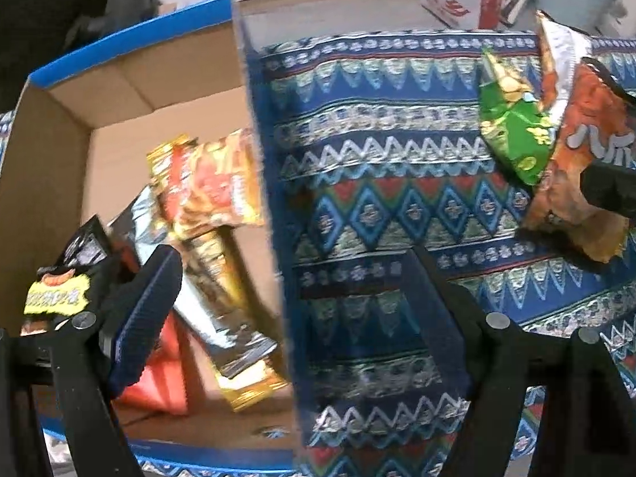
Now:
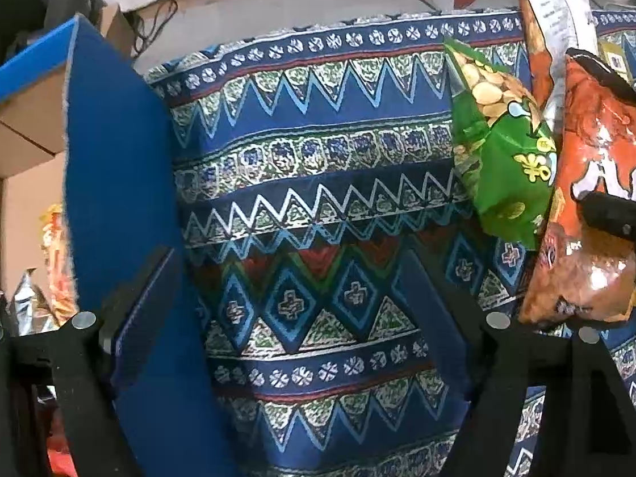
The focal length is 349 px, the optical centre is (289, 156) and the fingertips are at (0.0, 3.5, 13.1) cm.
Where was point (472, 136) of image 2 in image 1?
[496, 114]
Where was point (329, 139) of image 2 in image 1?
[394, 108]
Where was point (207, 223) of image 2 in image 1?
[303, 161]
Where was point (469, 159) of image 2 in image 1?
[496, 129]
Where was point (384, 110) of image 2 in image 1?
[431, 94]
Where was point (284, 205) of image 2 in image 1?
[365, 147]
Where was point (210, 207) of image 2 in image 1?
[305, 150]
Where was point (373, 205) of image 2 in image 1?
[425, 155]
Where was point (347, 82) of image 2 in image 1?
[406, 72]
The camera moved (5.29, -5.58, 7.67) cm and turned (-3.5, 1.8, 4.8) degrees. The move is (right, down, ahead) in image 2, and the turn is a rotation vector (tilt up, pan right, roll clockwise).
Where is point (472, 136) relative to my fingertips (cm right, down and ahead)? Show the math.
In image 1: (496, 114)
Lens distortion: too large to triangulate
Depth ≈ 18.4 cm
Right of the camera ≈ 10.7 cm
Down from the camera ≈ -1.1 cm
Offset = (right, down, depth) - fingertips = (10.7, -1.1, 18.4) - (0.0, 3.5, 13.1) = (10.7, -4.6, 5.3) cm
Is that point where the fingertips would close? no
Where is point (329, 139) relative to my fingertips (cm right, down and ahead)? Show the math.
In image 1: (394, 108)
Lens distortion: small
Without the rotation = (394, 108) rotated by (3.5, -1.8, -4.8) degrees = (378, 78)
Shift in y = 78 - 139 = -61 px
Pixels from centre = 78 - 156 = -78 px
Depth = (focal length × move down - pixels from centre × move ahead) / shift = (349 × (-5.58) - (-78) × 7.67) / (-61) = (-1947.42 - (-598.26)) / (-61) = -1349.16 / (-61) = 22.1 cm
Right of the camera = (x - centre x) × depth / focal length = (329 - 289) × 22.1 / 349 = 2.5 cm
Down from the camera = (y - centre y) × depth / focal length = (139 - 156) × 22.1 / 349 = -1.1 cm
Offset = (right, down, depth) - fingertips = (2.5, -1.1, 22.1) - (0.0, 3.5, 13.1) = (2.5, -4.6, 9.0) cm
Is that point where the fingertips would close? no
